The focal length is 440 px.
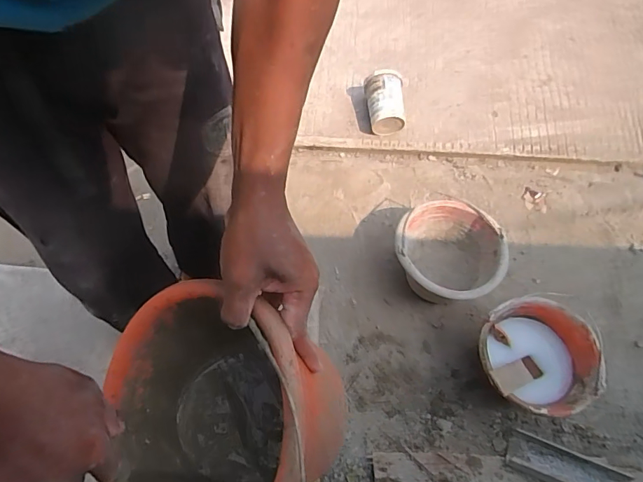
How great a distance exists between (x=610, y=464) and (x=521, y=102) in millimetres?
1023

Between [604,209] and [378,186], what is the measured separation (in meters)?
0.64

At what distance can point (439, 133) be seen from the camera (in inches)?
53.13

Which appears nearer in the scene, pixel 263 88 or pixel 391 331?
pixel 263 88

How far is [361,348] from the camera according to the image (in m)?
1.07

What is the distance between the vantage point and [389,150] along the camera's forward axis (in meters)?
1.35

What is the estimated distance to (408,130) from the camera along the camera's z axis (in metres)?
1.36

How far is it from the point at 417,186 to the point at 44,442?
1.15 meters

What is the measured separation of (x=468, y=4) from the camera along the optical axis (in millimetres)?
1622

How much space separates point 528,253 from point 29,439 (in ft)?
4.18

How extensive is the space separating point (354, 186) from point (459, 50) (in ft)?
1.97

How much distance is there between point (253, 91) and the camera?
1.127ft

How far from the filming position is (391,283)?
1.15m

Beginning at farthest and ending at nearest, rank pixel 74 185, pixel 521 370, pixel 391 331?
pixel 391 331 → pixel 521 370 → pixel 74 185

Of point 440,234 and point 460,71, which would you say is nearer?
point 440,234

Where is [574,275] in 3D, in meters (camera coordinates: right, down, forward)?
(0.690, 0.098, 1.236)

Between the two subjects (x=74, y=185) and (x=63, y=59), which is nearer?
(x=63, y=59)

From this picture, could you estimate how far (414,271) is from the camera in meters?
1.01

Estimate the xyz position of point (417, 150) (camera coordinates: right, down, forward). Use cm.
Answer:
(28.6, -26.9, 136.5)

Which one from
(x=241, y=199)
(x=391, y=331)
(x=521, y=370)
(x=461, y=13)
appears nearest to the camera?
(x=241, y=199)

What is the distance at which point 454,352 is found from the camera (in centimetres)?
110.0

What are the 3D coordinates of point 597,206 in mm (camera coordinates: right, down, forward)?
(788, -96, 1312)

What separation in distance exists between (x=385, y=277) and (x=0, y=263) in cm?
95.2
